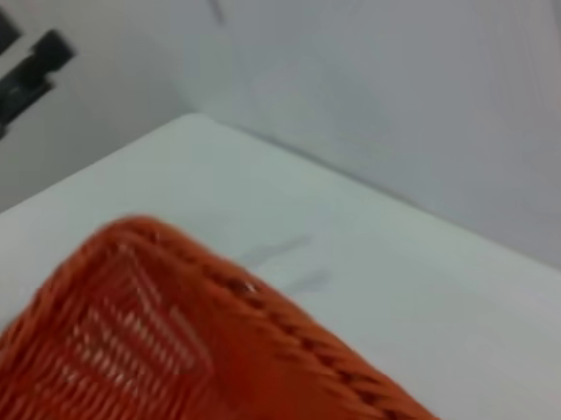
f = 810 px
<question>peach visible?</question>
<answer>no</answer>
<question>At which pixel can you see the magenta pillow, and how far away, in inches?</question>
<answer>I can't find the magenta pillow in this picture.</answer>
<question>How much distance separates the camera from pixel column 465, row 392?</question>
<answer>Approximately 18.0in.</answer>
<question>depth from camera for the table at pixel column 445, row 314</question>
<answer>The depth is 20.4in.</answer>
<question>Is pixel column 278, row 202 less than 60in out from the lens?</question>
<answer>yes</answer>
